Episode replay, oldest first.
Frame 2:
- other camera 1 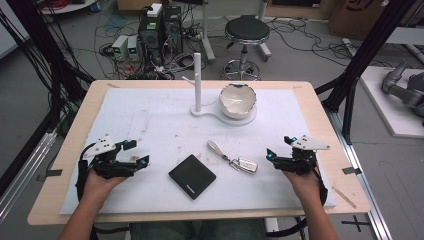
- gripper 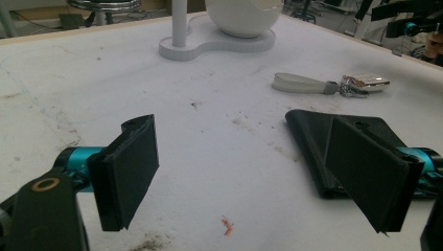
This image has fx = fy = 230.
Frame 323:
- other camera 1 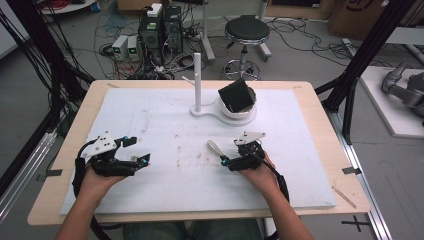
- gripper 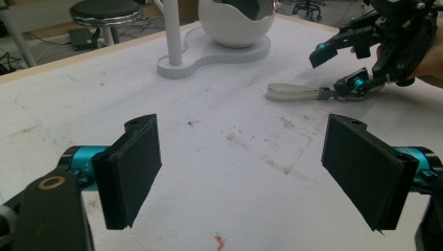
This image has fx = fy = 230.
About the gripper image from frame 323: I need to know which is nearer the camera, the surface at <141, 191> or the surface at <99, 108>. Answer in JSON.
{"estimate": "surface at <141, 191>"}
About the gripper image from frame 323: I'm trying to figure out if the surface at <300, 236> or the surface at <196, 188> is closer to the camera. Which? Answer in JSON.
{"estimate": "surface at <300, 236>"}
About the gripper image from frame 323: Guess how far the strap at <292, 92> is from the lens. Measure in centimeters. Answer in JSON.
{"estimate_cm": 30.4}
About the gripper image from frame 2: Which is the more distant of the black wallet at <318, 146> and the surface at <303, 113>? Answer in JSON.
{"estimate": "surface at <303, 113>"}
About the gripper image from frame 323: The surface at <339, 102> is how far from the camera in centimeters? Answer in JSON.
{"estimate_cm": 31.8}
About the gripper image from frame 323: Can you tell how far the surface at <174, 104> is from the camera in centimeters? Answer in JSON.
{"estimate_cm": 29.6}
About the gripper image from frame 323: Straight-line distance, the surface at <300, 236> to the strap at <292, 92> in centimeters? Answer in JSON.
{"estimate_cm": 18.6}
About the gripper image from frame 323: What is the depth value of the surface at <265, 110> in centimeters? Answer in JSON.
{"estimate_cm": 29.6}
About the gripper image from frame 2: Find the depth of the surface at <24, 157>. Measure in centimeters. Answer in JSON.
{"estimate_cm": 16.9}
